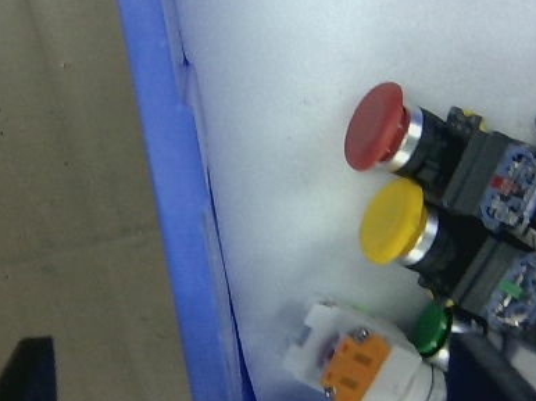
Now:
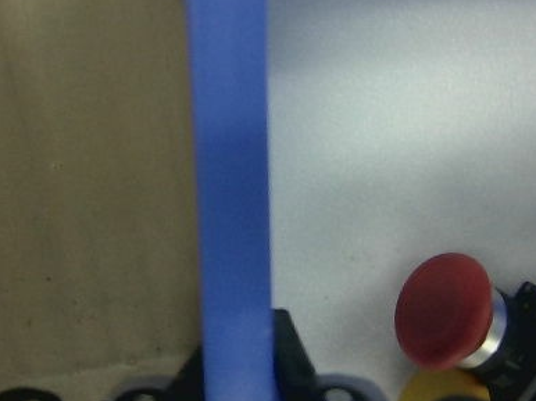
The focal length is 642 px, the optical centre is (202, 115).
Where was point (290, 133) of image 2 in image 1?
[253, 15]
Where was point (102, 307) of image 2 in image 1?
[112, 186]
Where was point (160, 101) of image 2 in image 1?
hidden
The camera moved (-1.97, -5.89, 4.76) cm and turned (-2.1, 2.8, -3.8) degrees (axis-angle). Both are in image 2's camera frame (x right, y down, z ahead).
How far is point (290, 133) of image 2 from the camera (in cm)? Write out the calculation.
Same point in image 1: (253, 15)
Lens distortion: small
With the camera's turn undone = (253, 15) rotated by (2.1, -2.8, 3.8) degrees = (229, -6)
Shift in y = -6 - 133 = -139 px
Pixels from centre = -6 - 115 = -121 px
Depth = (focal length * move down - pixels from centre * move ahead) / shift = (642 * (-5.89) - (-121) * 4.76) / (-139) = (-3781.38 - (-575.96)) / (-139) = -3205.42 / (-139) = 23.1 cm
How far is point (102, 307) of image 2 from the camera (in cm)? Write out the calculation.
Same point in image 1: (112, 186)
Lens distortion: small
With the camera's turn undone = (112, 186) rotated by (2.1, -2.8, 3.8) degrees = (76, 156)
Shift in y = 156 - 307 = -151 px
Pixels from centre = 156 - 115 = 41 px
Depth = (focal length * move down - pixels from centre * move ahead) / shift = (642 * (-5.89) - 41 * 4.76) / (-151) = (-3781.38 - 195.16) / (-151) = -3976.54 / (-151) = 26.3 cm
